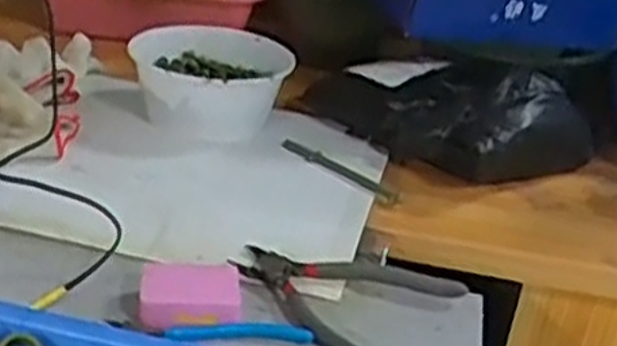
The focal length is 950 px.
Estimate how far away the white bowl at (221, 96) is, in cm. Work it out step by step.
Endpoints: (131, 60), (296, 60)
Physical size ~ 17.8 cm
Apparent size = 296 - 131 = 165 px
Distance from the camera = focal length * physical size / apparent size = 950 * 17.8 / 165 = 102.5 cm
